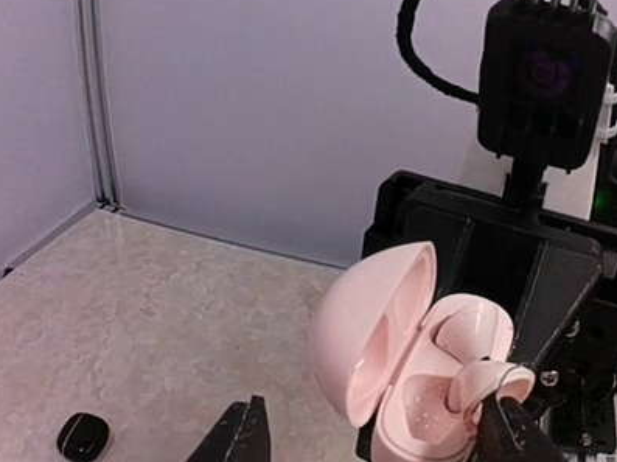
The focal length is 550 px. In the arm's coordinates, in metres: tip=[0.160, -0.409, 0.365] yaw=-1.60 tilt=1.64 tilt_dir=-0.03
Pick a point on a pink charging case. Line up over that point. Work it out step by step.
Pink charging case: pixel (403, 360)
Spot straight below the gripper: (370, 449)
Error right in the image ≈ 0.007 m
Error up in the image ≈ 0.018 m
Image right, in the arm's axes = (cos(yaw), sin(yaw)) = (cos(-1.60), sin(-1.60)) = (-0.029, -1.000)
Image up, in the arm's axes = (-sin(yaw), cos(yaw)) = (1.000, -0.029)
Move = error right × image right + error up × image up = 0.007 × (-0.029, -1.000) + 0.018 × (1.000, -0.029) = (0.018, -0.008) m
Target = tip + move = (0.160, -0.409) + (0.018, -0.008) = (0.178, -0.417) m
Distance to move = √(0.018² + (-0.008)²) = 0.01970 m
Lined up already (within 0.02 m)? 0.01970 < 0.02, so yes
